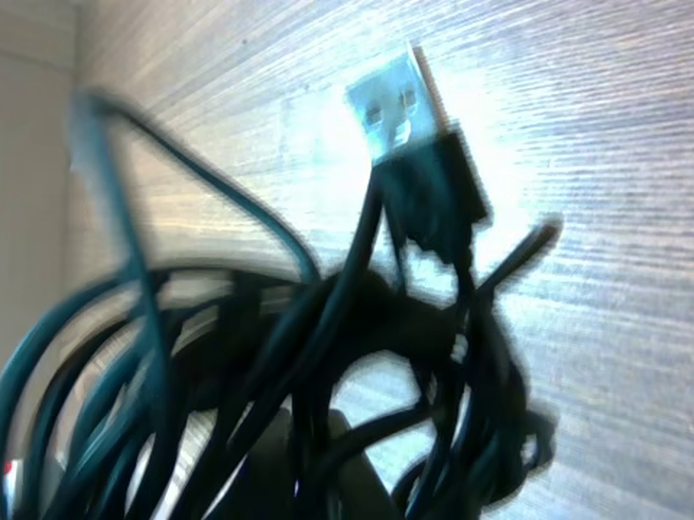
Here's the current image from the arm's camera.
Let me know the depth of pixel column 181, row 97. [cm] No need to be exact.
Roughly 45 cm.
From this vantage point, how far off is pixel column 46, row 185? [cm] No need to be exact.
Roughly 74 cm.
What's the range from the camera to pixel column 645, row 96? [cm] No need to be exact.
Roughly 18 cm.
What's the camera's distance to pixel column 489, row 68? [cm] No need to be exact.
Roughly 22 cm.
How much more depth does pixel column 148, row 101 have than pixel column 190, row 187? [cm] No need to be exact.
Roughly 8 cm.
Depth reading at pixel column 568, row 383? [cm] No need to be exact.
Roughly 19 cm.
